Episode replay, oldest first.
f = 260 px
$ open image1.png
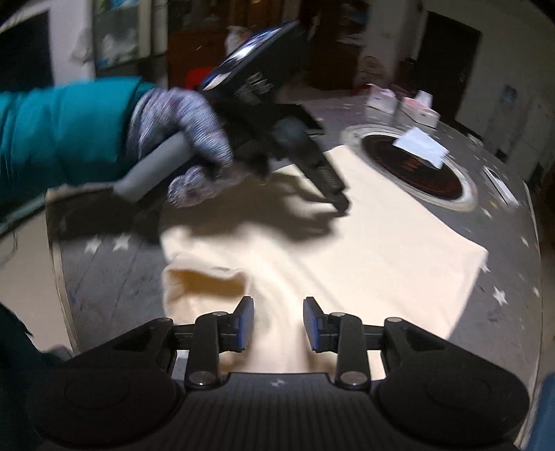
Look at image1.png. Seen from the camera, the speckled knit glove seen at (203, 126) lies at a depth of 0.162 m.
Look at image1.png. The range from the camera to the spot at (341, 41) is 2.868 m.
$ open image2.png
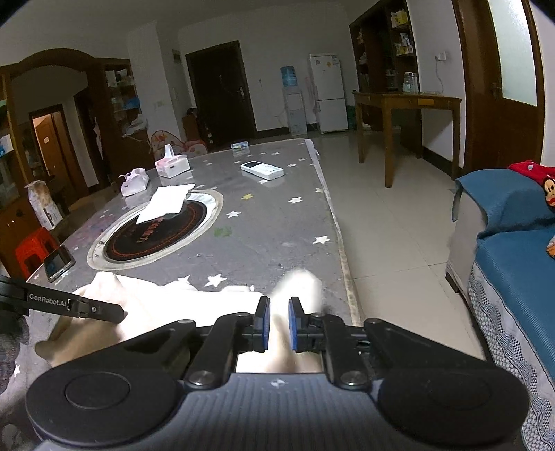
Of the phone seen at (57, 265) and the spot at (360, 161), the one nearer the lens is the phone seen at (57, 265).
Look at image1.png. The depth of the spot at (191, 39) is 1.526 m.
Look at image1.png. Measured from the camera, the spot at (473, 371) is 0.047 m away.
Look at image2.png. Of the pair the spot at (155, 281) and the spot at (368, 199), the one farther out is the spot at (368, 199).
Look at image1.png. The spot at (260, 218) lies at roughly 0.268 m from the camera.
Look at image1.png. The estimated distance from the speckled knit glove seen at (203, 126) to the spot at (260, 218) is 0.125 m.
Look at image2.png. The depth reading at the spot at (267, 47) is 3.636 m.
